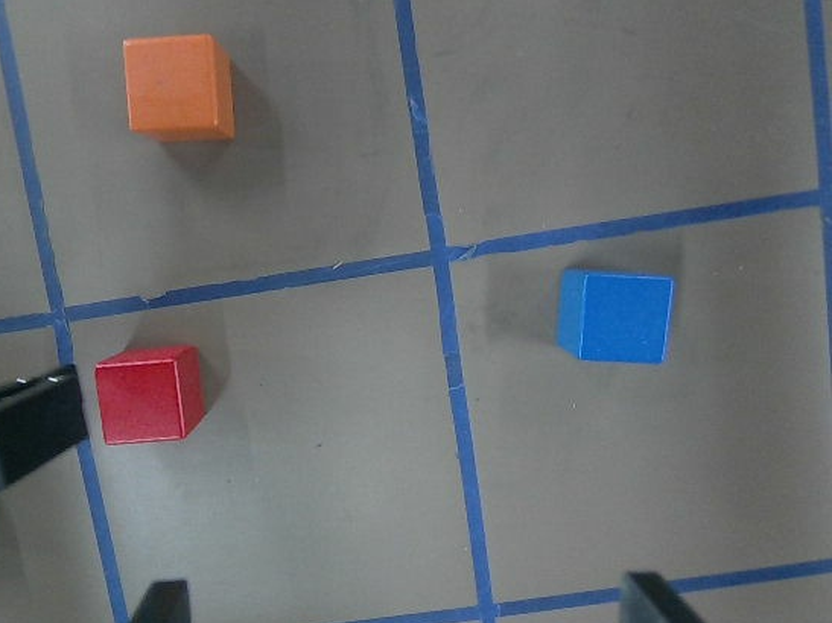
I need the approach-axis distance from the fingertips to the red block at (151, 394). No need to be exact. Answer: approximately 25 cm
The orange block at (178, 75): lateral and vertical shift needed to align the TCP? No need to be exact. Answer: left by 10 cm / up by 17 cm
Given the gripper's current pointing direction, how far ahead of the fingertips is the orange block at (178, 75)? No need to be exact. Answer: approximately 24 cm
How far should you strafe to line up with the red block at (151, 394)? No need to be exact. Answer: left by 13 cm
